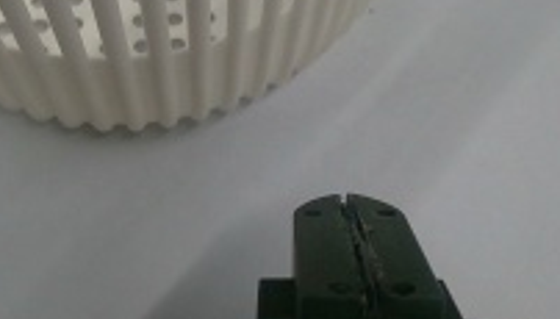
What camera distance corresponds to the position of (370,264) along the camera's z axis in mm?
83

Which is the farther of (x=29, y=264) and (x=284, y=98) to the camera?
(x=284, y=98)

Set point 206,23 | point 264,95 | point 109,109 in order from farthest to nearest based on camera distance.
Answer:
point 264,95, point 109,109, point 206,23

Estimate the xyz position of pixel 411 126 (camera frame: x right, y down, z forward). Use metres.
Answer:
(0.034, -0.008, 0.158)

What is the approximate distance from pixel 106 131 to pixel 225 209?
0.115 ft

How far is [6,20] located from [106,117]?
34 millimetres

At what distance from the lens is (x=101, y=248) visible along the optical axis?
0.13m

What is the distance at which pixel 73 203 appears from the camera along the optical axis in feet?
0.45

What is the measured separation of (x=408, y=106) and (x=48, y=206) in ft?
0.31

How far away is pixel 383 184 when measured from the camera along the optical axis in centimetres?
14.9

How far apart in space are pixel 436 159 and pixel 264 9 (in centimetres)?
6.2

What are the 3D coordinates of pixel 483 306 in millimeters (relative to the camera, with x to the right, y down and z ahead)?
(47, 34, 135)

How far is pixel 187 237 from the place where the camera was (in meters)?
0.14

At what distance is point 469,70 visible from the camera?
170 millimetres

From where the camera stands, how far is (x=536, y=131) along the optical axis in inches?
6.35

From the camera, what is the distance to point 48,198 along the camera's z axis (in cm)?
13.7

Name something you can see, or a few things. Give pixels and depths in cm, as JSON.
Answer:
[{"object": "basket", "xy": [103, 1], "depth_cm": 10.2}]

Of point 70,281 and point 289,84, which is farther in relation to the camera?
point 289,84
